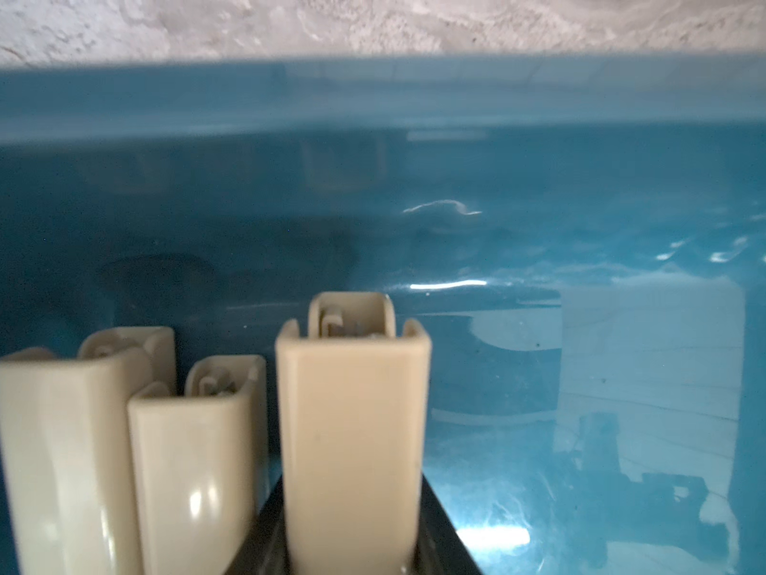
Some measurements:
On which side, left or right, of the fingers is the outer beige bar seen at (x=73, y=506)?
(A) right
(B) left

B

